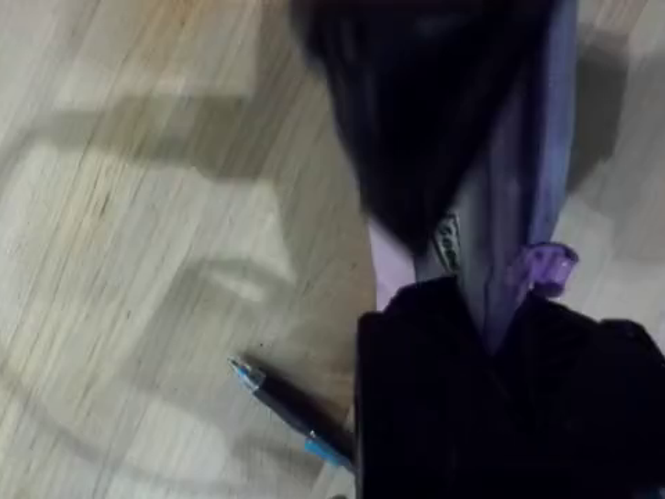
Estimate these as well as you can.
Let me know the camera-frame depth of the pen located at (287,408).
The pen located at (287,408) sits about 0.245 m away.

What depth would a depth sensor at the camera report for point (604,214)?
Approximately 0.264 m.

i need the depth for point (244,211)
I'd say 0.238 m.

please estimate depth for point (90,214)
Its depth is about 0.229 m.

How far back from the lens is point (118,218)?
0.231 m.

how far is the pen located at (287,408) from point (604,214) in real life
Roughly 0.193 m.

